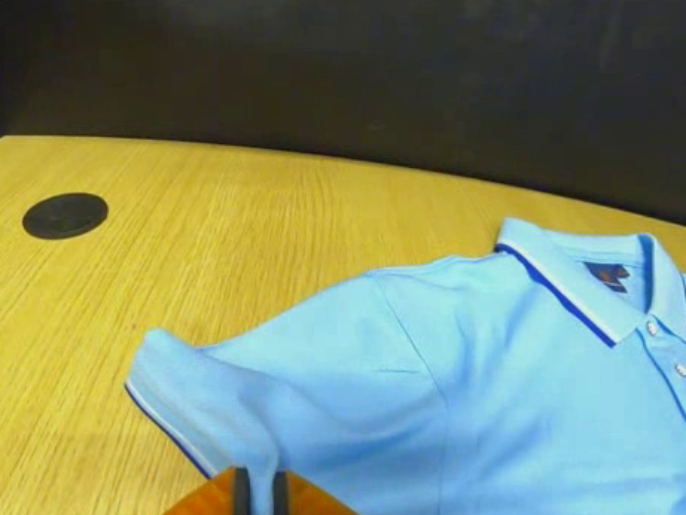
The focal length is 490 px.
So how far is point 200,378 from point 563,363, in inches? Round it.
7 inches.

distance camera point 226,116
[inches] Round it.
13 inches.

What depth would a depth sensor at the camera report for point 200,378, in inches? Round it.
7 inches.

Distance of point 511,200 from the lens, in inches? Round it.
15 inches.

Report the depth value at point 563,363. [inches] Round it.
9 inches.

Distance between point 381,511 and point 511,200 please
[inches] Round it.
12 inches.

